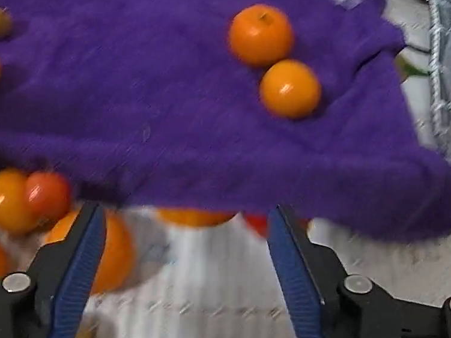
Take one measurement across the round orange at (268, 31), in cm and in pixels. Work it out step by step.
Physical size ≈ 4.2 cm
Opposite edges: (230, 50), (289, 22)
Size in pixels = √((289 - 230)² + (50 - 22)²) = 65 px
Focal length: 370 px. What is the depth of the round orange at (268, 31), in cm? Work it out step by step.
Distance = focal length × physical size / size in pixels = 370 × 4.2 / 65 = 23.9 cm
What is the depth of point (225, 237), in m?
0.18
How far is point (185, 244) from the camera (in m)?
0.17
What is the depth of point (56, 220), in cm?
15.6
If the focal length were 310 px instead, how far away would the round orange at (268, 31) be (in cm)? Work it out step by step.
Distance = focal length × physical size / size in pixels = 310 × 4.2 / 65 = 20.0 cm
